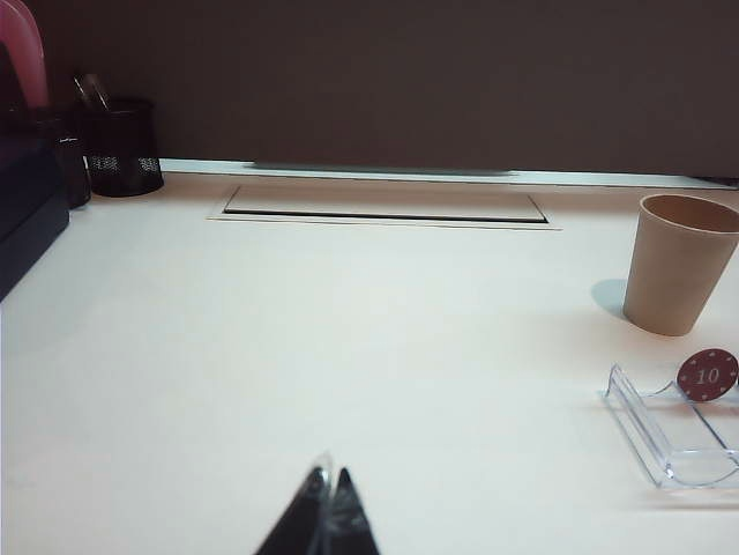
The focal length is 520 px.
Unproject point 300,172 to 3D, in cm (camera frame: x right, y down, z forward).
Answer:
(-10.8, -14.5, 71.7)

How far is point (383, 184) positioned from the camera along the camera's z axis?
0.695 m

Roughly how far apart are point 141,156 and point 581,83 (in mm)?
531

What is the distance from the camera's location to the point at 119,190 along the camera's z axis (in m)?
0.619

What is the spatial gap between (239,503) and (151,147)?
498 mm

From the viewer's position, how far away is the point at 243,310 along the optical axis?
41.9cm

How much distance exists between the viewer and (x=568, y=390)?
13.75 inches

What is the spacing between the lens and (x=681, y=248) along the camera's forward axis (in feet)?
1.211

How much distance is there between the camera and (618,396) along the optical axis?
0.346 meters

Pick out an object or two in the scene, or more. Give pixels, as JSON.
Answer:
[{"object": "black mesh pen holder", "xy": [121, 145]}]

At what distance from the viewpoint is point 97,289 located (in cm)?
44.0

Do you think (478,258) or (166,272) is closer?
(166,272)

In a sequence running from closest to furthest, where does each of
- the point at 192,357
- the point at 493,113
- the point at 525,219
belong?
1. the point at 192,357
2. the point at 525,219
3. the point at 493,113

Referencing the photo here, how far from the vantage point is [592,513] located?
0.878 ft

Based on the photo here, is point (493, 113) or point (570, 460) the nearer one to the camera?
point (570, 460)

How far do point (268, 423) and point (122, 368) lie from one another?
0.117 metres

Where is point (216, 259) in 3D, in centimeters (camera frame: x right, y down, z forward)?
(-15.3, -1.8, 49.4)

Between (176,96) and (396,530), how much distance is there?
0.576 metres
